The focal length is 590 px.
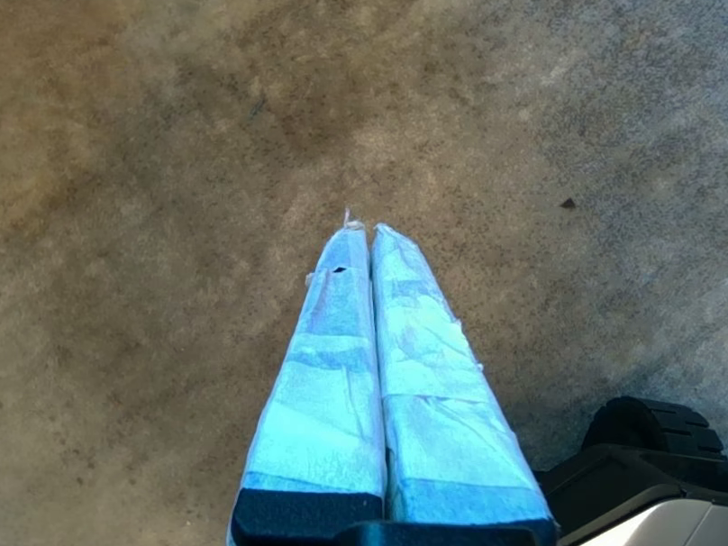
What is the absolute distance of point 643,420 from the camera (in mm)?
537

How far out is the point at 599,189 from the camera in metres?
0.59

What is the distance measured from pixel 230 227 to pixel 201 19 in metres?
0.19

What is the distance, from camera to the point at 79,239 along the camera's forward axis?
54.0cm

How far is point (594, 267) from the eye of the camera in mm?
600

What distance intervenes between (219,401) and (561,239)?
1.231ft

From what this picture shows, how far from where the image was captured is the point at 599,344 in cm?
61.0

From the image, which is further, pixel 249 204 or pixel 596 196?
pixel 596 196

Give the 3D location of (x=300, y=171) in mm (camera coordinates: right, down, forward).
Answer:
(-62, -97, 557)

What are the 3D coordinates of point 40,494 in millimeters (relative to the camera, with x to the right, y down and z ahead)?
(-330, 226, 566)

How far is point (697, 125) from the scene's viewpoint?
0.59m

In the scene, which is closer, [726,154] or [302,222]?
[302,222]

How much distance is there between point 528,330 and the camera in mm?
601

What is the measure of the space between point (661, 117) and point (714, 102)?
5.3cm

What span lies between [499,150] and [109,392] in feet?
1.48

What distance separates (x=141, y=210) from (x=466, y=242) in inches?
12.43

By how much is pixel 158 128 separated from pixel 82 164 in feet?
0.26

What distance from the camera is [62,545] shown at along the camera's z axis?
0.57m

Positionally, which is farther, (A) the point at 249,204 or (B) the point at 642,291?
(B) the point at 642,291

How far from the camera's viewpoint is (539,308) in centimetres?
59.9

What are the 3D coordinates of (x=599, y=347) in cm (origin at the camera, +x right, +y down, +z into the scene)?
(23.5, 7.5, 61.1)
